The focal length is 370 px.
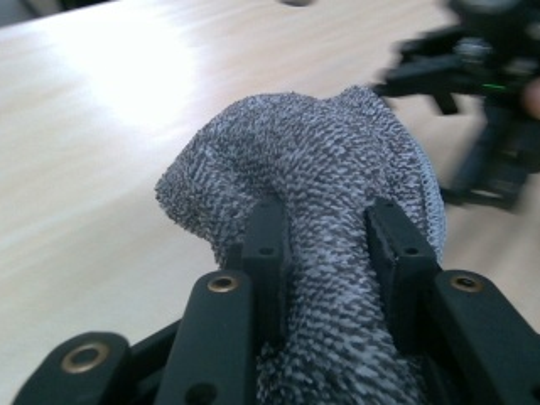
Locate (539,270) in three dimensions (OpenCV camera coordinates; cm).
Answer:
(17.8, 4.5, 23.1)

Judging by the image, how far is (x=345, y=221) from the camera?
8.9cm

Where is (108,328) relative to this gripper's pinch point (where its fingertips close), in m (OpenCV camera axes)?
(-0.099, 0.058, 0.082)

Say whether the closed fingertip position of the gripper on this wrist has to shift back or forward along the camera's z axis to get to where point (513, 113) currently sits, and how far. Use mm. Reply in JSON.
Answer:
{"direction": "forward", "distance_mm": 61}

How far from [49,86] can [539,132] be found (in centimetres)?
33.5

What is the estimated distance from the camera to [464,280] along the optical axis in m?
0.067

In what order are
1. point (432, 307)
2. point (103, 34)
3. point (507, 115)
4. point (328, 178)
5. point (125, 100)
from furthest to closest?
point (103, 34)
point (125, 100)
point (507, 115)
point (328, 178)
point (432, 307)

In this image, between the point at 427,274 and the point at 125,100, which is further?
the point at 125,100

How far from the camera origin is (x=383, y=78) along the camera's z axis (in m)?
0.233

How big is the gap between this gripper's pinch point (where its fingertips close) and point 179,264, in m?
0.129

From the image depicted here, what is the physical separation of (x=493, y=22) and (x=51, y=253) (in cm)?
26.2

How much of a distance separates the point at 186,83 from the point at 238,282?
280 mm

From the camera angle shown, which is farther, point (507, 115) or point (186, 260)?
point (186, 260)

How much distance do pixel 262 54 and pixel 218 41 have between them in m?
0.046

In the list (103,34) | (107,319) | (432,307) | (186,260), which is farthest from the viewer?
(103,34)

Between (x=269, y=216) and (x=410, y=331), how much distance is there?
0.040 meters

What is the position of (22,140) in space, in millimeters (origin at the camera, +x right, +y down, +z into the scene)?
(-172, -43, 264)

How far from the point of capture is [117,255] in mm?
219

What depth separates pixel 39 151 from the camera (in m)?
0.260

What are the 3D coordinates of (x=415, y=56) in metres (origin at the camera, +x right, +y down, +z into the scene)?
(0.094, -0.094, 0.230)

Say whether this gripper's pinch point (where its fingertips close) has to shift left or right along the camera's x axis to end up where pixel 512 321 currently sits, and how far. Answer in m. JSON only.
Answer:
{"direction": "right", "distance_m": 0.023}

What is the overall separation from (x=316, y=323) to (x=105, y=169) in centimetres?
22.1

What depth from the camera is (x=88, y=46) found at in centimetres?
33.4

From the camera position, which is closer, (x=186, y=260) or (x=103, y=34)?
(x=186, y=260)

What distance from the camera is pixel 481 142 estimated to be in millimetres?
178

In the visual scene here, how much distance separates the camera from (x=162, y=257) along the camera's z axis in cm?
22.0

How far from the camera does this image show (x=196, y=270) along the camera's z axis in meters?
0.217
